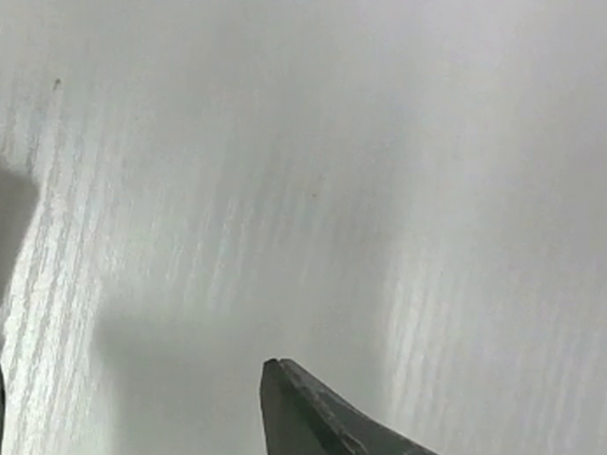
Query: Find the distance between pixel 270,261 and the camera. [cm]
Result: About 17.8 centimeters from the camera.
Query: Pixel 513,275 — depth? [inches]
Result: 7.1 inches from the camera.
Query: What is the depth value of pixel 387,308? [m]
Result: About 0.179 meters.
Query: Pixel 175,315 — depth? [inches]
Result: 7.0 inches.
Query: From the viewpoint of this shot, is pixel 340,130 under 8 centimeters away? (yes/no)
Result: No.
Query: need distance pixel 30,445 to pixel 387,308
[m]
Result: Best guess: 0.092 meters.
